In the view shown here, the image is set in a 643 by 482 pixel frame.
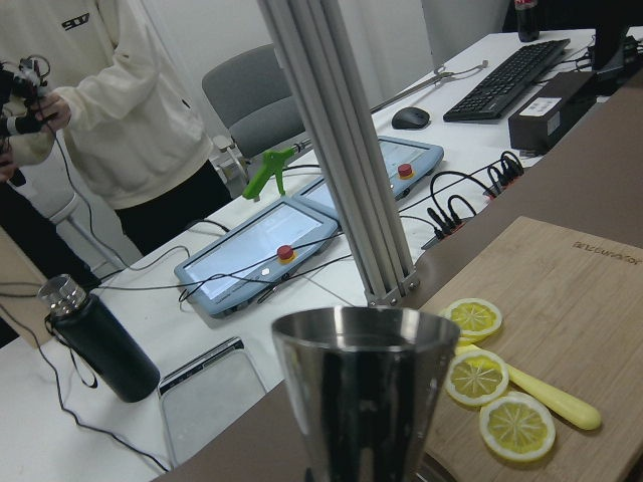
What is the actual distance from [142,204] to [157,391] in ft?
2.281

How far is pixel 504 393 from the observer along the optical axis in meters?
0.414

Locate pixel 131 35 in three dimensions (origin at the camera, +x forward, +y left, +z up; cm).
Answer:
(108.5, 44.4, 48.5)

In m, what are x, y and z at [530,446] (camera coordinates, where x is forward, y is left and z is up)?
(0.369, -0.165, -0.161)

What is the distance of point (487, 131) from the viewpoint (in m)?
1.070

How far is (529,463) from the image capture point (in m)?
0.365

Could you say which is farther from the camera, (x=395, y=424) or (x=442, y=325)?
(x=442, y=325)

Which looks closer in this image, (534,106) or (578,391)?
(578,391)

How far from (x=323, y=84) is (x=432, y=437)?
32.7cm

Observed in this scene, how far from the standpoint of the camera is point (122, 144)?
118.1cm

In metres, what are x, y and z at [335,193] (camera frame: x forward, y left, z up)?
(0.484, -0.013, 0.052)

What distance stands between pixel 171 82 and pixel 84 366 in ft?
2.497

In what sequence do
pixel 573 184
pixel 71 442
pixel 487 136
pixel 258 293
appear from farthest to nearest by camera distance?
1. pixel 487 136
2. pixel 258 293
3. pixel 71 442
4. pixel 573 184

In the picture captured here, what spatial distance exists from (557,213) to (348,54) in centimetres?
36.9

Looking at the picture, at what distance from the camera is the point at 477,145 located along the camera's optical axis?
3.394 ft

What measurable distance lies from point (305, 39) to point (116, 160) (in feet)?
3.115

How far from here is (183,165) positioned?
1.280m

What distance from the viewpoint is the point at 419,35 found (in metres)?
2.271

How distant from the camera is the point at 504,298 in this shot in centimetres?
50.7

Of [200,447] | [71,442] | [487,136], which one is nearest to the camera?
[200,447]

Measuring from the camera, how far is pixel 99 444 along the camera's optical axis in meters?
0.686

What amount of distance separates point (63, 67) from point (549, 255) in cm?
111.2

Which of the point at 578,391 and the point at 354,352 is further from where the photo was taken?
the point at 578,391
